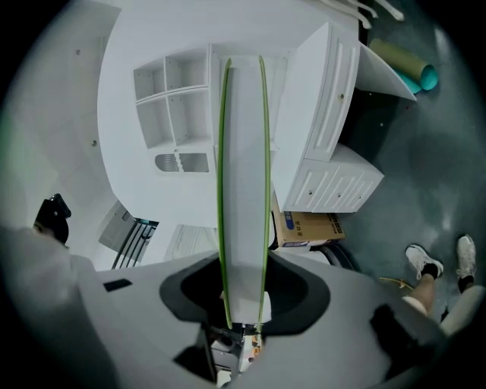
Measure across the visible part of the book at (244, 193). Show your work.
Actual size: about 4.1 cm
Edges: (217, 193), (269, 193)
Size in the image = 269 - 217 = 52 px
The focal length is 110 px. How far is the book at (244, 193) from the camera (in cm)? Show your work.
Distance from the camera = focal length * actual size / size in the image = 110 * 4.1 / 52 = 8.7 cm
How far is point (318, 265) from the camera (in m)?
0.07
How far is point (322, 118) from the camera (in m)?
0.37
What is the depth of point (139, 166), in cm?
120.9
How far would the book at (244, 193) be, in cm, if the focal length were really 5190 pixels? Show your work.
Distance from the camera = focal length * actual size / size in the image = 5190 * 4.1 / 52 = 409.2 cm
